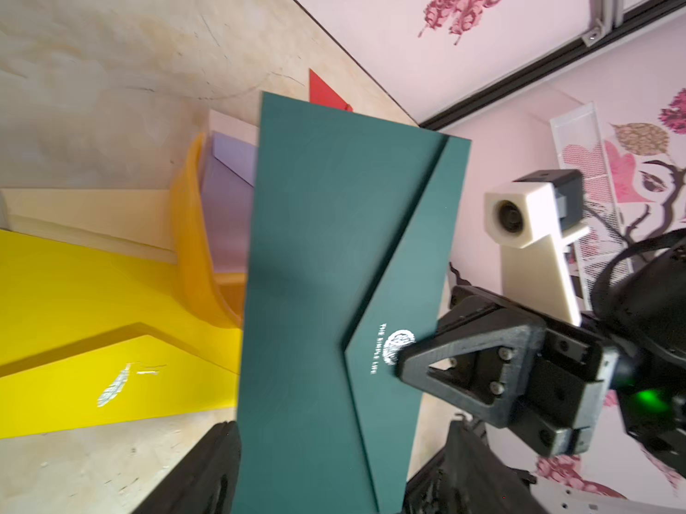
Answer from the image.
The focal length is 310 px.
Determine whether the gripper is lined up with the shallow yellow-orange plastic storage box seen at (192, 249) to a tolerance of 4.3 cm. (Y/N)
Answer: N
How far must you still advance to be level with the shallow yellow-orange plastic storage box seen at (192, 249)? In cm, please. Number only.
Answer: 14.6
